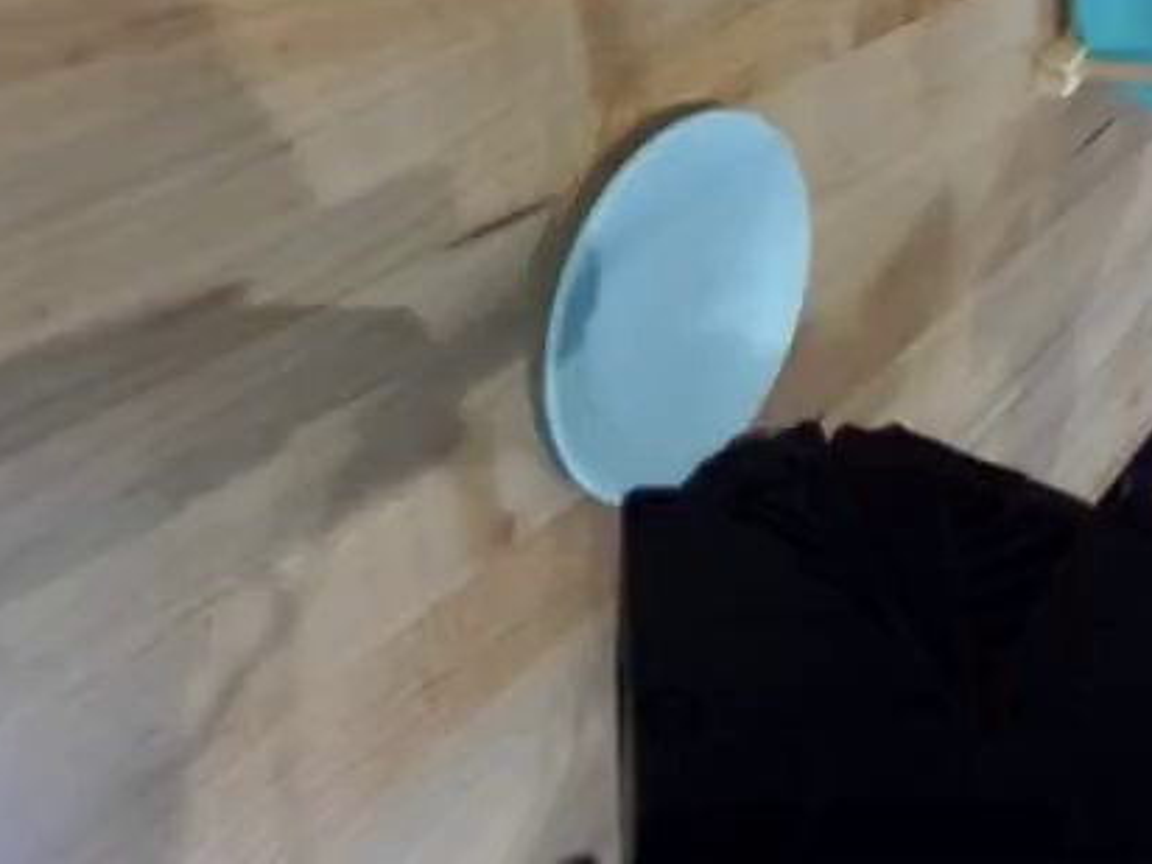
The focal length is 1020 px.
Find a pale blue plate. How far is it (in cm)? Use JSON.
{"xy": [678, 294], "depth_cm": 28.5}
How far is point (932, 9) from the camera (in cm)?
34.9
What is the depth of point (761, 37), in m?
0.28
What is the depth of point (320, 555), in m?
0.23
